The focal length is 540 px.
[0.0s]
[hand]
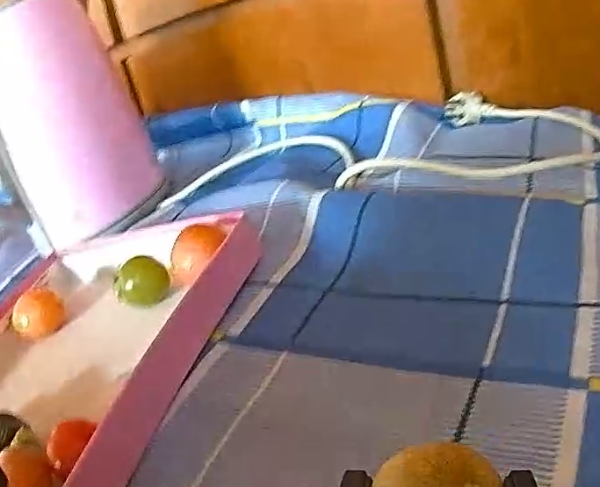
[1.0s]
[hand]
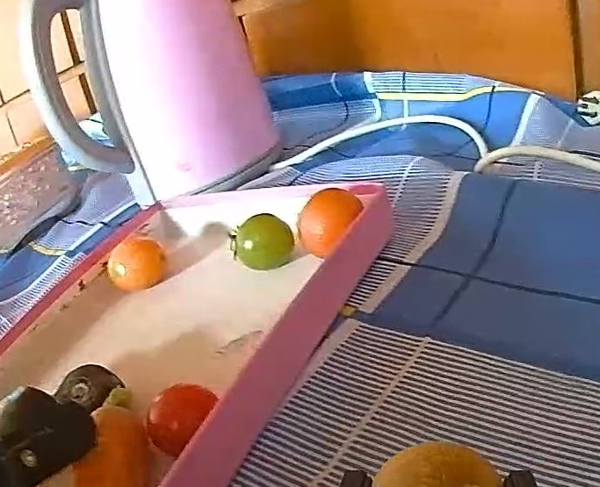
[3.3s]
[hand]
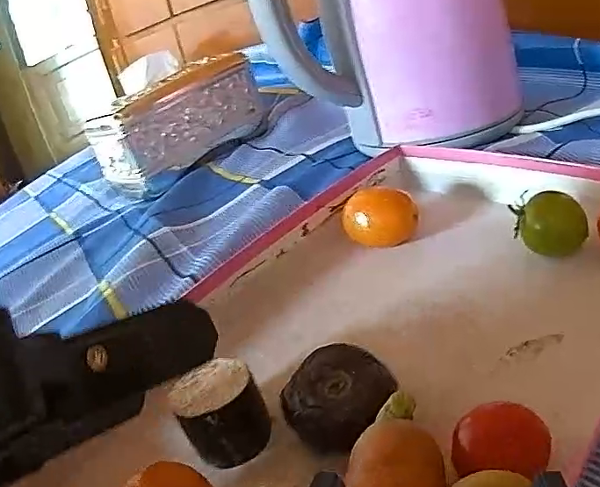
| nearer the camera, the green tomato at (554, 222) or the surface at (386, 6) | The green tomato at (554, 222) |
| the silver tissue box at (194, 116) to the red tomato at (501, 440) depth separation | 40.3 cm |
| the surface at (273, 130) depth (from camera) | 57.5 cm |
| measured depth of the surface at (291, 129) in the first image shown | 54.0 cm |
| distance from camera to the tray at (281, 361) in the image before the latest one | 21.1 cm |
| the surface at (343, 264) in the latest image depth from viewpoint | 28.8 cm |
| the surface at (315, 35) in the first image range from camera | 51.2 cm |
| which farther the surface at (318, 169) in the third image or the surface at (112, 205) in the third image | The surface at (112, 205) in the third image |
